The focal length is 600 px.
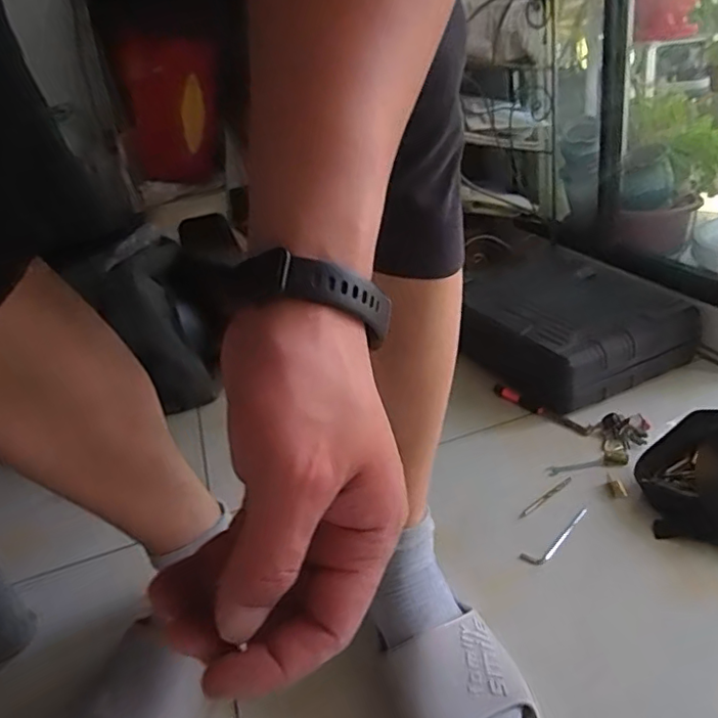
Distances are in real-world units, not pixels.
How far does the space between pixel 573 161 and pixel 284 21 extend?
3.849 feet

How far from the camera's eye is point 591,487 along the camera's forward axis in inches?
28.35

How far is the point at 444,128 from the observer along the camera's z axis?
0.354 m

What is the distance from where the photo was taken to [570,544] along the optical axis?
646 mm

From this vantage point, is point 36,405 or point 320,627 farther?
point 36,405

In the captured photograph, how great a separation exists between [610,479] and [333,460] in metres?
0.627

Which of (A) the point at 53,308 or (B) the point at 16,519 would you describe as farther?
(B) the point at 16,519

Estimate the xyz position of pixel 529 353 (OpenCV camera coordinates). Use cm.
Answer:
(26.8, -0.6, 90.9)

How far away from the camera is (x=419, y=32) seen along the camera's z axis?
25.1 centimetres

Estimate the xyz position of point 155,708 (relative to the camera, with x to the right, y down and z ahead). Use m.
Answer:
(-0.168, 0.296, 0.512)

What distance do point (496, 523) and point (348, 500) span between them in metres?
0.513

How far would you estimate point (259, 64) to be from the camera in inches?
10.78

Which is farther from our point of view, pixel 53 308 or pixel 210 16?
pixel 210 16

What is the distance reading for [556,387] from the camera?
856mm

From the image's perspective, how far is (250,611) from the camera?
0.212 metres

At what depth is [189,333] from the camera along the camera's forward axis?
105.7 cm

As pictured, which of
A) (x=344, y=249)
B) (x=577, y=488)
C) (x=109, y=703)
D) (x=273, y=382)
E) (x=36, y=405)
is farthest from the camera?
(x=577, y=488)

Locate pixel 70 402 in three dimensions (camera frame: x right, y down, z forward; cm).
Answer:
(-20.6, 3.4, 45.9)

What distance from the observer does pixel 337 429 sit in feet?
0.667

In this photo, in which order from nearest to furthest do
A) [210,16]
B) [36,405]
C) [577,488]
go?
[36,405] → [577,488] → [210,16]

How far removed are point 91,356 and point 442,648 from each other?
0.364 meters

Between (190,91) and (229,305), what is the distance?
91.5cm

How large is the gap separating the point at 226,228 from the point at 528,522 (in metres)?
1.494
